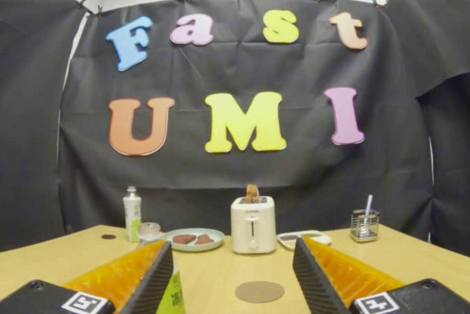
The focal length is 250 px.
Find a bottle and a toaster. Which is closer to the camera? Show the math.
Bottle: pixel (172, 308), depth ≈ 22.0 cm
Toaster: pixel (252, 224), depth ≈ 63.1 cm
Comparison: 22.0 < 63.1
Closer to the camera: bottle
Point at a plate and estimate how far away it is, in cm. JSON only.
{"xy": [195, 240], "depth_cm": 73.1}
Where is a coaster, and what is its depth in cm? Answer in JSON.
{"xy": [260, 292], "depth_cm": 39.5}
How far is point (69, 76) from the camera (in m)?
0.977
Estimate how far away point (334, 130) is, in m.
1.020
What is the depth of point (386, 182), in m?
0.970
